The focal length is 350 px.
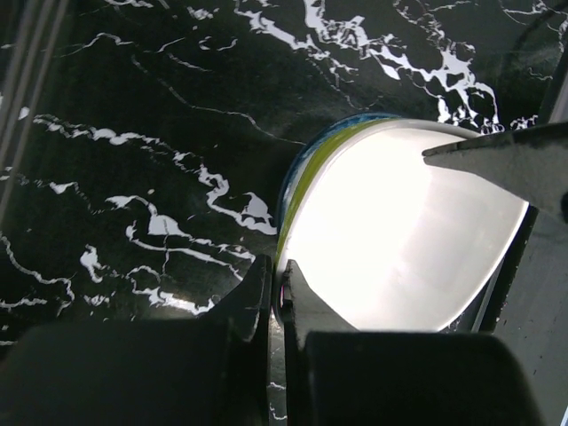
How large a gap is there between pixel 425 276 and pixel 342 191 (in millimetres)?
63

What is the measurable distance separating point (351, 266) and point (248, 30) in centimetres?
16.3

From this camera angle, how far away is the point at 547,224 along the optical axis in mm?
304

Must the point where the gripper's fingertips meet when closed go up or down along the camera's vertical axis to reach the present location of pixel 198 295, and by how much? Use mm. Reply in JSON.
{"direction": "down", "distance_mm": 34}

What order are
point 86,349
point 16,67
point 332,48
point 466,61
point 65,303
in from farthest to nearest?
point 466,61 → point 332,48 → point 65,303 → point 16,67 → point 86,349

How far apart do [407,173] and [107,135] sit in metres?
0.173

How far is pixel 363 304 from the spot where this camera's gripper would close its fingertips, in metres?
0.048

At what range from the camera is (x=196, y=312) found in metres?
0.081

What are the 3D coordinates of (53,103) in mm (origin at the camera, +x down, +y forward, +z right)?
(-65, 198, -134)

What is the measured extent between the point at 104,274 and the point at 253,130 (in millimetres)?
133

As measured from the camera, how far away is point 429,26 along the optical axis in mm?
252

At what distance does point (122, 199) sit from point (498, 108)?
29.1cm

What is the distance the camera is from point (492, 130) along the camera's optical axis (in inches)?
10.95

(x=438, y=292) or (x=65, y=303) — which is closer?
(x=438, y=292)

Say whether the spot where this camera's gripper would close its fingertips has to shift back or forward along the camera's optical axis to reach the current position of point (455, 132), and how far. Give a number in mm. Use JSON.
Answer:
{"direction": "back", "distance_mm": 25}

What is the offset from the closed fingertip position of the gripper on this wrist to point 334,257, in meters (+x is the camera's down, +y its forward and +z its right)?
(0.000, 0.009, 0.024)

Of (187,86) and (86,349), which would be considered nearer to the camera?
(86,349)

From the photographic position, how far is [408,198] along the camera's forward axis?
0.530 feet

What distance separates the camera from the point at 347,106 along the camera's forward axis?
9.61 inches

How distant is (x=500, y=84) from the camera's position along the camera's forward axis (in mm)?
275

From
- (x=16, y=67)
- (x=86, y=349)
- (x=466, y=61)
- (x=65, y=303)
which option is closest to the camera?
(x=86, y=349)

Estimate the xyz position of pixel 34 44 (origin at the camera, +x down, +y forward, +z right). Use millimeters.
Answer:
(-96, 192, -141)

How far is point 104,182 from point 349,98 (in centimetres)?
17.1

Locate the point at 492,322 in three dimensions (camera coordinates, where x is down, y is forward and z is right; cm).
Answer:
(9.4, 30.4, 18.4)

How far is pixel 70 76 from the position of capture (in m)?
0.199

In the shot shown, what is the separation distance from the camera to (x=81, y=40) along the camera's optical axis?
198 mm

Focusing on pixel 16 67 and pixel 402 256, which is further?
pixel 16 67
